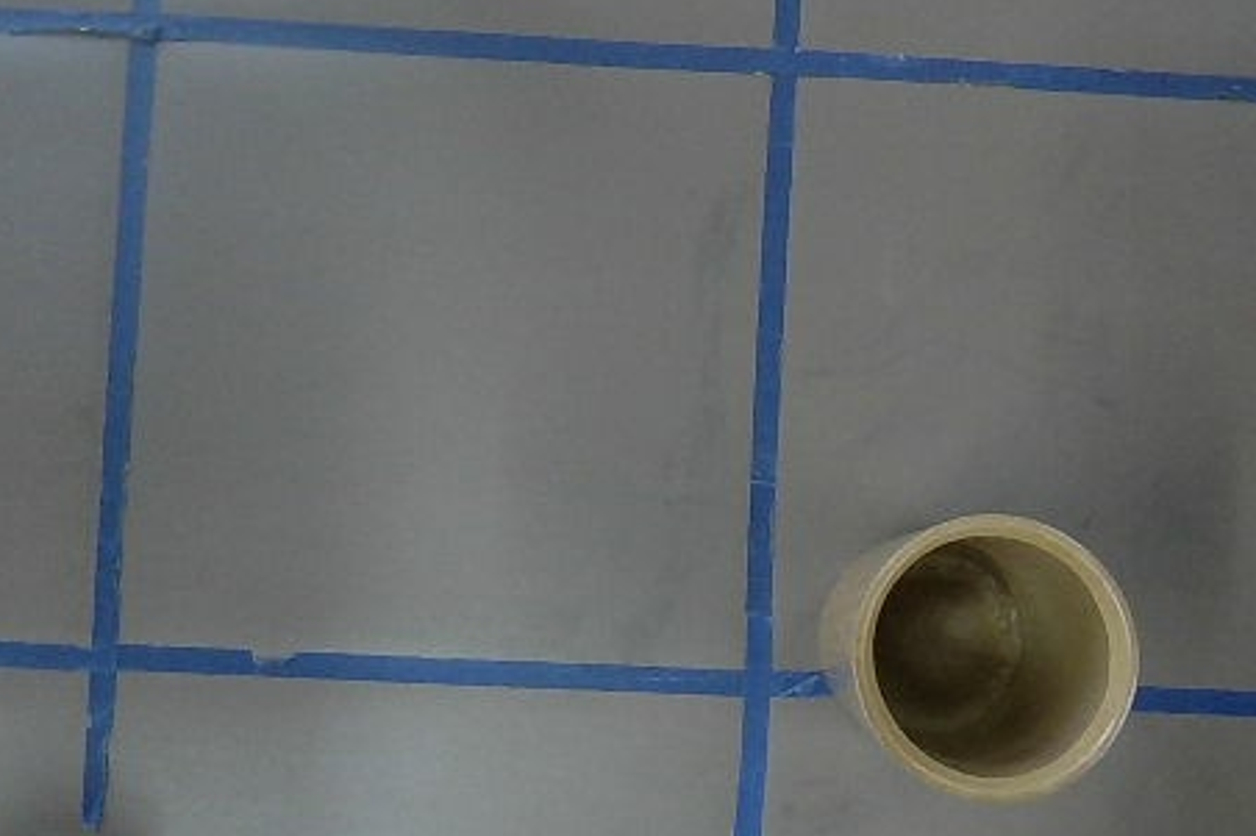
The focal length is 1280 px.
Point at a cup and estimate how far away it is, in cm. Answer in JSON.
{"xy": [976, 640], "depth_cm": 48.4}
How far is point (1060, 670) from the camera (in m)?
0.429
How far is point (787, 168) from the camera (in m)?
0.496
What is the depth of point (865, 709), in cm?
37.0
